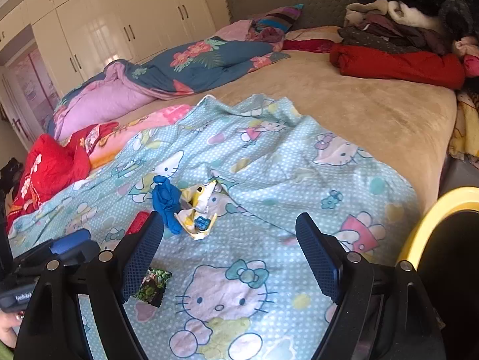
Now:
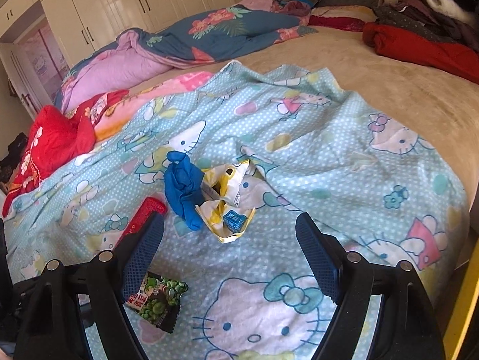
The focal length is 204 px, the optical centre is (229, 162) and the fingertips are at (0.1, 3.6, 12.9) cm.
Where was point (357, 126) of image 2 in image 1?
[305, 147]
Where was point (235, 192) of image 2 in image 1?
[204, 204]
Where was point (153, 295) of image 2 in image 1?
[146, 282]
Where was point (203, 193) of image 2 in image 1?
[181, 206]
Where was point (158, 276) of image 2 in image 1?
[150, 268]
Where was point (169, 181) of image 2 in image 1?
[156, 198]
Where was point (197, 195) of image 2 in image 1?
[177, 208]
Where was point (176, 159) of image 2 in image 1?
[160, 181]
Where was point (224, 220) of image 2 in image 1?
[195, 222]
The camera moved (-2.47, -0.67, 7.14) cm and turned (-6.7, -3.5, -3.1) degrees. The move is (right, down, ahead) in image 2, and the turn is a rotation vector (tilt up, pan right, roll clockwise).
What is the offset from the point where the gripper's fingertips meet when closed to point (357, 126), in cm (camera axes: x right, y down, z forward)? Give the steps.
Match in image 1: (305, 147)
Lens distortion: too large to triangulate
Depth by eye ≈ 22.0 cm
Right of the camera ≈ 16.3 cm
Down from the camera ≈ -4.6 cm
From the fingertips = (right, down, depth) − fingertips = (16.3, -4.6, 22.0) − (0.1, 3.6, 12.9) = (16.2, -8.2, 9.1) cm
Would the fingertips close on that exact spot? no
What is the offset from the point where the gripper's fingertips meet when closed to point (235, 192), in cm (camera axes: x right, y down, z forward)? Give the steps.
Match in image 1: (204, 204)
Lens distortion: small
Without the rotation = (204, 204) rotated by (6.7, 3.5, 3.1) degrees = (215, 178)
Parallax in x = 215 − 235 = -20 px
Pixels from centre = 215 − 229 = -14 px
Depth = (focal length × move right − pixels from centre × move ahead) ÷ parallax = (204 × (-2.47) − (-14) × 7.14) ÷ (-20) = (-503.88 − (-99.96)) ÷ (-20) = -403.92 ÷ (-20) = 20.2 cm
Right of the camera = (x − centre x) × depth ÷ focal length = (235 − 229) × 20.2 ÷ 204 = 0.6 cm
Down from the camera = (y − centre y) × depth ÷ focal length = (192 − 162) × 20.2 ÷ 204 = 3.0 cm
From the fingertips = (right, down, depth) − fingertips = (0.6, 3.0, 20.2) − (0.1, 3.6, 12.9) = (0.5, -0.6, 7.3) cm
Would the fingertips close on that exact spot? no
